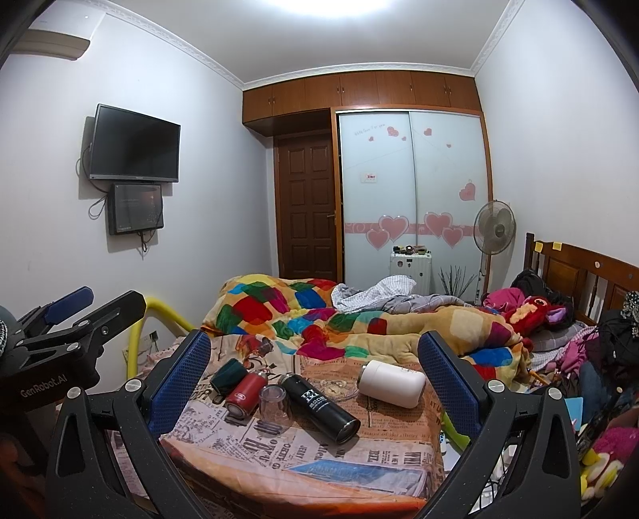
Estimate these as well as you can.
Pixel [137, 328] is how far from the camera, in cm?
117.5 centimetres
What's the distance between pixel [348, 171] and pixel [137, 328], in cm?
214.4 centimetres
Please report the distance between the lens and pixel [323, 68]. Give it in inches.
76.4 inches
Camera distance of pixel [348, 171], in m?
2.204 metres
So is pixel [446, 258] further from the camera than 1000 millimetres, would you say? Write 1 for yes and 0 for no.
1
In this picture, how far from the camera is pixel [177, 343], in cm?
89.6 centimetres
